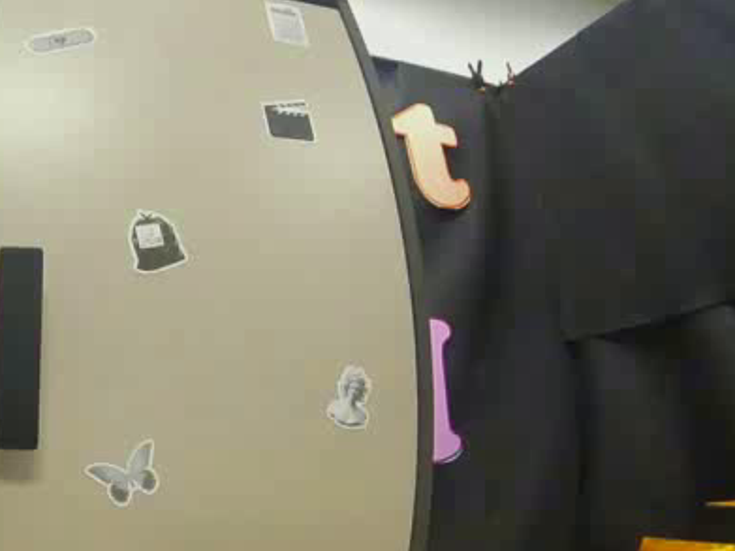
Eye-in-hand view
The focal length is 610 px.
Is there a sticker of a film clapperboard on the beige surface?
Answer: Yes, there is a clapperboard sticker on the beige surface.
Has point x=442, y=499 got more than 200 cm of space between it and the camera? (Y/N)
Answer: N.
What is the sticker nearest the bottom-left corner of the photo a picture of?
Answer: It is a picture of a butterfly.
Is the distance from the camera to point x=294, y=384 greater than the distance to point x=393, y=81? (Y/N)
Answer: N.
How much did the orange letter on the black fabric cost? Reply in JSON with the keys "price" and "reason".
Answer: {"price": null, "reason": "The photo doesn't show what the letter cost."}
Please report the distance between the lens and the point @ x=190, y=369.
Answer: 39.3 cm.
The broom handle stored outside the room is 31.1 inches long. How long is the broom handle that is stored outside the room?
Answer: The broom handle is 31.1 inches long.
